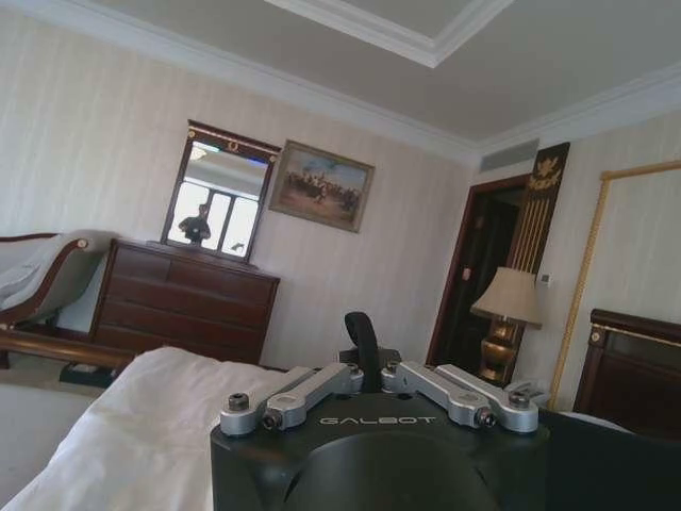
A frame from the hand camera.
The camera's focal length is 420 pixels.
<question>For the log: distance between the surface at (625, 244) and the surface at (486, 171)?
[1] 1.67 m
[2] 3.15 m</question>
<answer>1</answer>
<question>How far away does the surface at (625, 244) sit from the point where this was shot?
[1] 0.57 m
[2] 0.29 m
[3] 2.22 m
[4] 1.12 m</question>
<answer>3</answer>
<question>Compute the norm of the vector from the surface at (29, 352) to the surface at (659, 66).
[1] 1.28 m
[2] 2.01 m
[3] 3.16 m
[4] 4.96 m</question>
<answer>3</answer>
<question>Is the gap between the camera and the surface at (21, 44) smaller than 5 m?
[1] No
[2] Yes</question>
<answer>2</answer>
